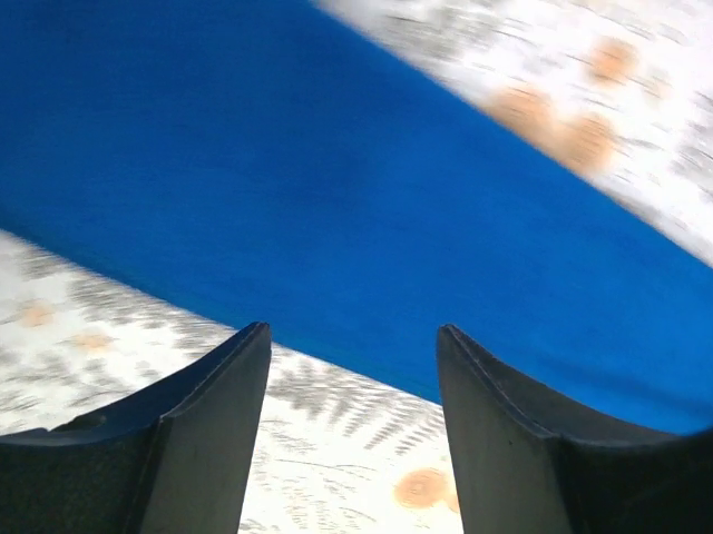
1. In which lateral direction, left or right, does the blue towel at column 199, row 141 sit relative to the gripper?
Left.
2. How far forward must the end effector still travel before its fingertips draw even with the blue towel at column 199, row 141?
9.3 cm.
